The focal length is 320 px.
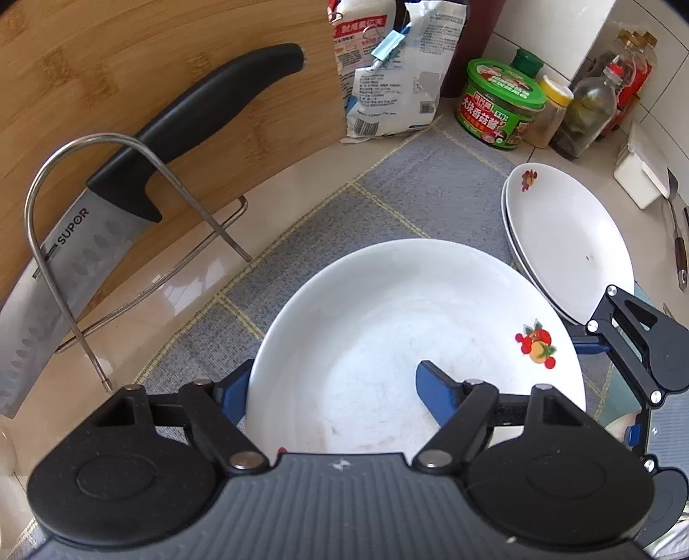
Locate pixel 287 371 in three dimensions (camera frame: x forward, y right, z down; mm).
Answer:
(134, -23, 36)

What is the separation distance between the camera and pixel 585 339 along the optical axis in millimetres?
147

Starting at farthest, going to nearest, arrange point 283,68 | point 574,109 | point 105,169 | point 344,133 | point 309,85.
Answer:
point 574,109 → point 344,133 → point 309,85 → point 283,68 → point 105,169

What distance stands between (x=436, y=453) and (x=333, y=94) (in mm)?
224

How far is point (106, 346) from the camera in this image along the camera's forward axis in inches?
7.43

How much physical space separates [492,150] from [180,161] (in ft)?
1.115

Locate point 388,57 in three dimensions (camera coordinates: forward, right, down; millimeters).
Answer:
(226, 41, -201)

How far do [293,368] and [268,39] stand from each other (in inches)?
7.19

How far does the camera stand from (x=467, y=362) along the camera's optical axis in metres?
0.158

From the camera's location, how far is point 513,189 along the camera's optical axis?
264 millimetres

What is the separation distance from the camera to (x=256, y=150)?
184 mm

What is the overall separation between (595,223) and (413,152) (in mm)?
229

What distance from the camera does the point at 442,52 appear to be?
0.789 feet

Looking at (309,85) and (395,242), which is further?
(309,85)

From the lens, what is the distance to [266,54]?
0.427 ft

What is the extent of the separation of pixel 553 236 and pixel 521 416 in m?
0.277

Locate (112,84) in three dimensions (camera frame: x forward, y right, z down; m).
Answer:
(0.100, -0.110, -0.097)

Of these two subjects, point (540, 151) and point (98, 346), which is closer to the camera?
point (98, 346)

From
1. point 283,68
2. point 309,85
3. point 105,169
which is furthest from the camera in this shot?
point 309,85

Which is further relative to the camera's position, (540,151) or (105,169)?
(540,151)

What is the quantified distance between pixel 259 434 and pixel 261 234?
0.163m

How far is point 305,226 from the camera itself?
250 mm

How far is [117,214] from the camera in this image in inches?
5.15
